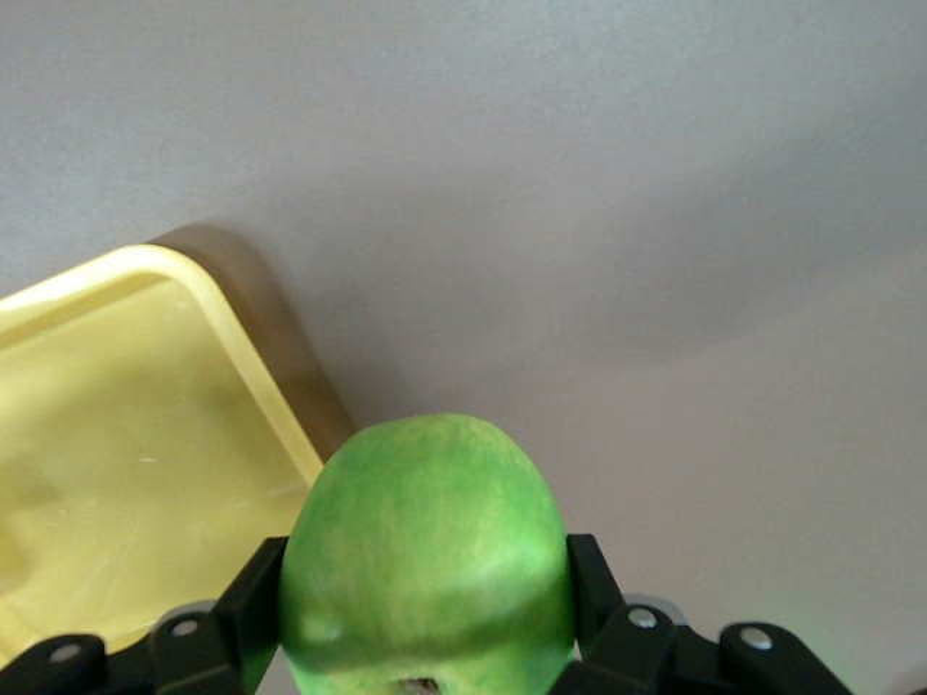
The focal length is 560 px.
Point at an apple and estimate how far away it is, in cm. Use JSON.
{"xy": [426, 571], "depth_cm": 12.1}
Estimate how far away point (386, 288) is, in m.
0.312
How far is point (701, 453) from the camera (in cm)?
35.9
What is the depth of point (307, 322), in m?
0.319
